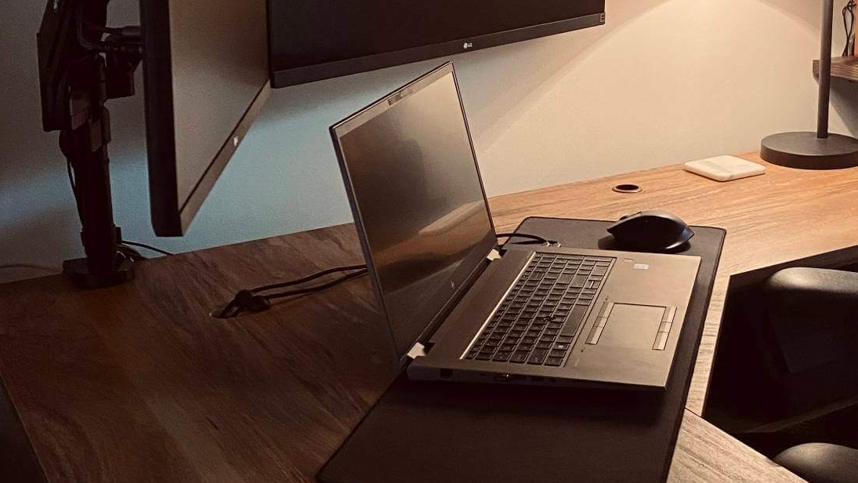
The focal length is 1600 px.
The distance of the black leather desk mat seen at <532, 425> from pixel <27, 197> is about 0.8 m.
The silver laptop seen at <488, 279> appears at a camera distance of 1.8 m.
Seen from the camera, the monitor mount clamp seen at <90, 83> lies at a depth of 1.7 m.
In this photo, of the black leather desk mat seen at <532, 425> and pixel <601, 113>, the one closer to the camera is the black leather desk mat seen at <532, 425>.
